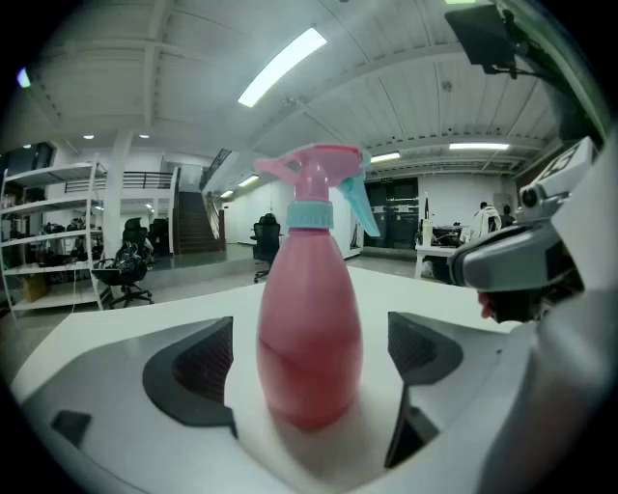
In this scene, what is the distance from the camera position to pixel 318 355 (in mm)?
56

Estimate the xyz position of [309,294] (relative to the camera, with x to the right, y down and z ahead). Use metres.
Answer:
(-0.001, 0.022, 0.062)

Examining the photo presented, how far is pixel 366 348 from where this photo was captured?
184mm

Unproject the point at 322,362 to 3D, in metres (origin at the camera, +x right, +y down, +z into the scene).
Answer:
(0.005, 0.054, 0.056)

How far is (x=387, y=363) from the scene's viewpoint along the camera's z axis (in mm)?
150

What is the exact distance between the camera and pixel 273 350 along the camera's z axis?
0.060 metres

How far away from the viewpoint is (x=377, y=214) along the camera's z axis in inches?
154.68

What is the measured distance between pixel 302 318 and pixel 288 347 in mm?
16

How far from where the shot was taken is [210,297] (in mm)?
345

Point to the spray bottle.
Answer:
(307, 288)

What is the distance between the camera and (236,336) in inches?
8.47

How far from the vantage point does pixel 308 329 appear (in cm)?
5.8
